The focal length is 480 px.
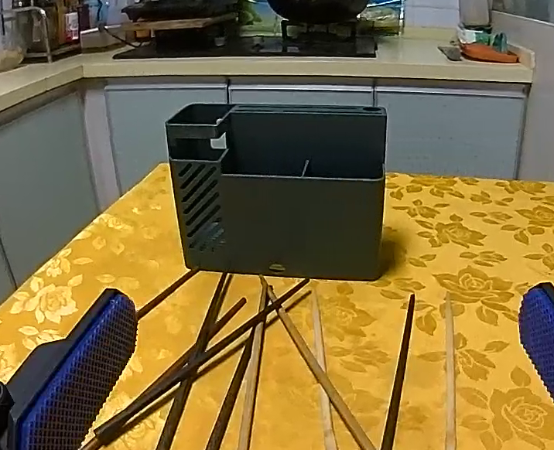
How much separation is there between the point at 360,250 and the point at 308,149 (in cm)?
11.3

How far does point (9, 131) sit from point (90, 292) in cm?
70.7

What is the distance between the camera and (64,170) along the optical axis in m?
1.215

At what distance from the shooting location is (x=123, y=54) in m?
1.308

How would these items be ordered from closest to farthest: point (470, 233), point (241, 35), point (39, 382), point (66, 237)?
point (39, 382) → point (470, 233) → point (66, 237) → point (241, 35)

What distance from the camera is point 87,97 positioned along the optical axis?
1250 mm

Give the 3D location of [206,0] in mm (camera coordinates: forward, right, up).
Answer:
(1240, -212, 629)

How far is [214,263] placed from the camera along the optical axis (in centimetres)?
50.8

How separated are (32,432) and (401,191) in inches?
25.44

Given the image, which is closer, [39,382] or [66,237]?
[39,382]

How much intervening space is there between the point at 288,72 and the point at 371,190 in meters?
0.759

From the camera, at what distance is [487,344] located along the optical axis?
381 millimetres

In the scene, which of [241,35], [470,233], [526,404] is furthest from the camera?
[241,35]

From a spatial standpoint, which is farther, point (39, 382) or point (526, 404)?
point (526, 404)

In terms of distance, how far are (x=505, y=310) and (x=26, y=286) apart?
50.3 cm

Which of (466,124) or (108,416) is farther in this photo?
(466,124)

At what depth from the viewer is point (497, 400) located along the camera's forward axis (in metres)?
0.324

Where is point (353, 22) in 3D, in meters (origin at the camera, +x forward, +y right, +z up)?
(1.293, 0.217, 0.589)

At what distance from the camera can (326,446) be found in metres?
0.303

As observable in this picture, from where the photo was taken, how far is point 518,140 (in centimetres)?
107.9

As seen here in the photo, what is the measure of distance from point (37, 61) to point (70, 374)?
5.033 ft

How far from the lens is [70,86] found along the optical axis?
1188 millimetres

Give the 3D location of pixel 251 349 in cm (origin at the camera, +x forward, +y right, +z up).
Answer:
(40.0, -2.3, -10.7)
